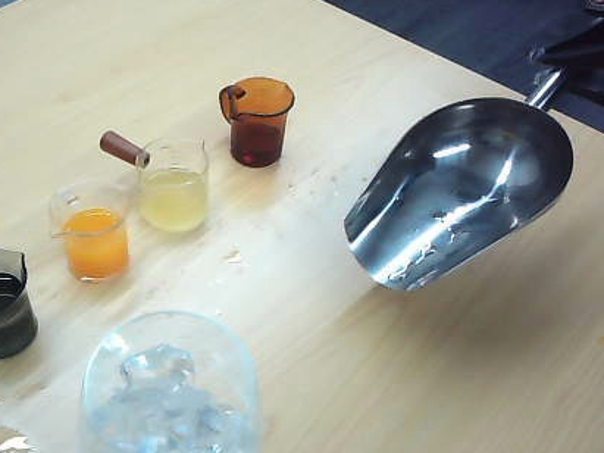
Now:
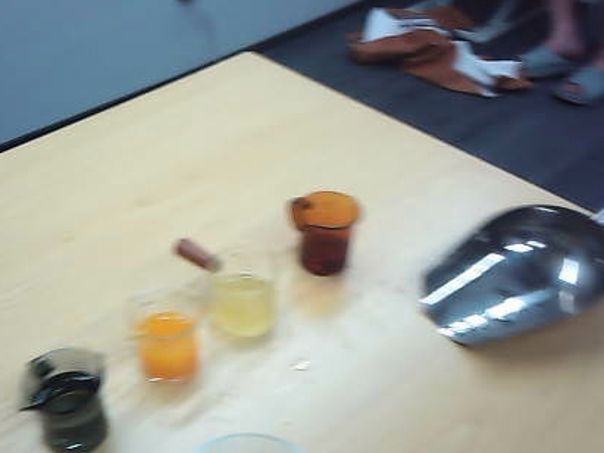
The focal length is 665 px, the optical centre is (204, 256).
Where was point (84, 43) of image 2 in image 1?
out of view
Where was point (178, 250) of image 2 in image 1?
[104, 144]
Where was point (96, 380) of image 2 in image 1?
[18, 280]
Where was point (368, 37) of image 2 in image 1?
out of view
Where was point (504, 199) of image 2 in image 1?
[443, 84]
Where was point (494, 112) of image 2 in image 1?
[435, 6]
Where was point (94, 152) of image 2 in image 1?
[11, 44]
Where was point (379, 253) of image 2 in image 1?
[314, 143]
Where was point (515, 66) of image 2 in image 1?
out of view
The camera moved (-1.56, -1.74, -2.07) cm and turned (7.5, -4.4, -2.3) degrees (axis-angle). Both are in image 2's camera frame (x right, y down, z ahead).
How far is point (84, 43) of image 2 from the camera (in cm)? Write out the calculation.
Match in image 1: out of view, so can't triangulate
Depth: about 213.6 cm
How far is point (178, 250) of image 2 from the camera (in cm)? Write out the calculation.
Match in image 1: (104, 144)
Lens distortion: small
With the camera's turn undone = (104, 144) rotated by (-7.5, 4.4, 2.3) degrees = (160, 230)
Shift in y = 230 - 250 = -20 px
Pixels from centre = 230 - 256 = -26 px
Depth = (focal length * move down - pixels from centre * move ahead) / shift = (665 * (-1.74) - (-26) * (-2.07)) / (-20) = (-1157.1 - 53.82) / (-20) = -1210.92 / (-20) = 60.5 cm
